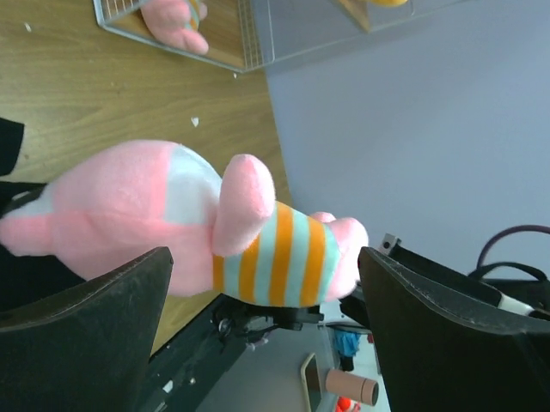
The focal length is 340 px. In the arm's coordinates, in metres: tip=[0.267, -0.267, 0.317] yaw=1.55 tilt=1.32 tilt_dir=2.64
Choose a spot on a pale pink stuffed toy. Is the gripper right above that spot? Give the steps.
Pale pink stuffed toy: at (173, 21)
Going straight down, the gripper lands: left of the image
Error right in the image ≈ 0.133 m
Error up in the image ≈ 0.295 m
Image right, in the arm's axes = (cos(yaw), sin(yaw)) = (cos(1.55), sin(1.55)) = (0.021, 1.000)
Image up, in the arm's axes = (-sin(yaw), cos(yaw)) = (-1.000, 0.021)
Move = error right × image right + error up × image up = 0.133 × (0.021, 1.000) + 0.295 × (-1.000, 0.021) = (-0.292, 0.139) m
Goal = tip + move = (0.267, -0.267) + (-0.292, 0.139) = (-0.025, -0.128) m
Distance to move = √((-0.292)² + 0.139²) = 0.323 m
Lined up (within 0.02 m)? 0.323 ≥ 0.02, so no
